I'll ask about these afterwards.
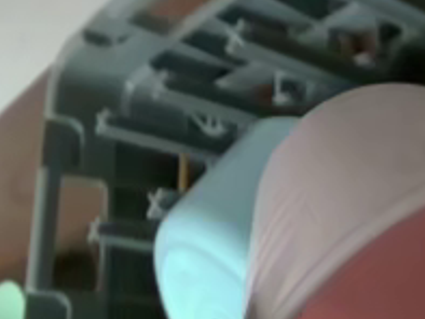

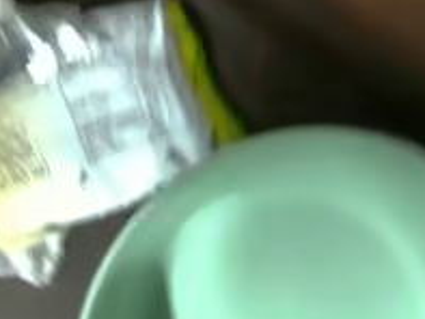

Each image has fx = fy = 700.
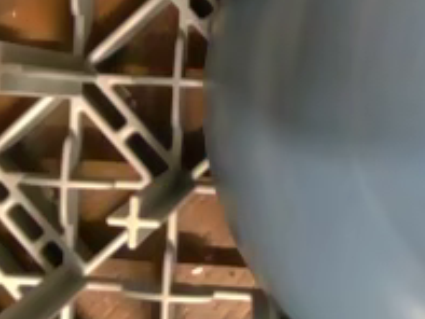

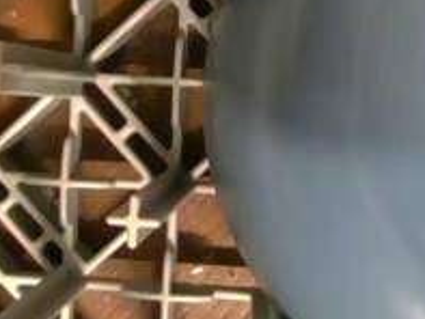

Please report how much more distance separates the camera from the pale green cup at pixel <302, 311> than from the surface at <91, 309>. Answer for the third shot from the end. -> The camera's distance to the pale green cup at pixel <302, 311> is greater than its distance to the surface at <91, 309> by 5.0 centimetres.
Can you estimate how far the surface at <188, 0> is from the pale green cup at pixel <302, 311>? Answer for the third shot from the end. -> Measured in 3D, the distance from the pale green cup at pixel <302, 311> to the surface at <188, 0> is 10.4 centimetres.
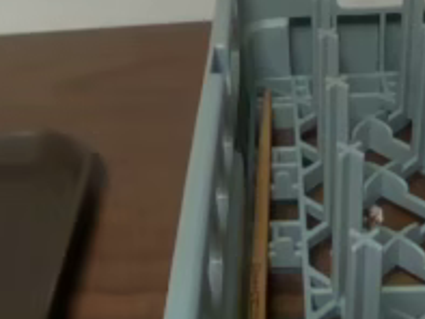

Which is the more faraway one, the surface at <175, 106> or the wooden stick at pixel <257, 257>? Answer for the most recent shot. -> Of the surface at <175, 106> and the wooden stick at pixel <257, 257>, the one with the larger depth is the surface at <175, 106>.
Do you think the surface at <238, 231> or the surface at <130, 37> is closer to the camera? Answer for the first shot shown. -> Out of the surface at <238, 231> and the surface at <130, 37>, closest to the camera is the surface at <238, 231>.
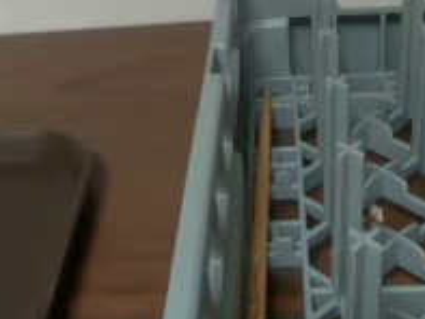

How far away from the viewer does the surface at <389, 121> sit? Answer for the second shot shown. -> The z-distance from the camera to the surface at <389, 121> is 22.6 centimetres.
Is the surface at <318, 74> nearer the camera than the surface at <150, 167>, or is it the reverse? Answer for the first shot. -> Depth-wise, of the surface at <318, 74> and the surface at <150, 167>, the nearer is the surface at <318, 74>.
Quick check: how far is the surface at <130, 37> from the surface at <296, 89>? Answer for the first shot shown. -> From the surface at <130, 37> to the surface at <296, 89> it is 9.2 centimetres.
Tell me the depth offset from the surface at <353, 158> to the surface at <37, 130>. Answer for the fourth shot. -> The range offset of the surface at <37, 130> beyond the surface at <353, 158> is 9.8 centimetres.
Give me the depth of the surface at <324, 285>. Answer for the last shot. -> The depth of the surface at <324, 285> is 31.8 centimetres.
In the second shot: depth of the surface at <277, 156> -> The camera sees the surface at <277, 156> at a depth of 19.2 centimetres.
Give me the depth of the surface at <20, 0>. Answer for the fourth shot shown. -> The z-distance from the camera to the surface at <20, 0> is 26.0 centimetres.
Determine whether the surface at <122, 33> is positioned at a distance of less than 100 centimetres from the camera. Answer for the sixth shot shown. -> Yes.
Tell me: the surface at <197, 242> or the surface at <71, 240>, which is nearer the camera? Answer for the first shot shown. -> The surface at <197, 242> and the surface at <71, 240> differ in depth, and the closer of them is the surface at <197, 242>.
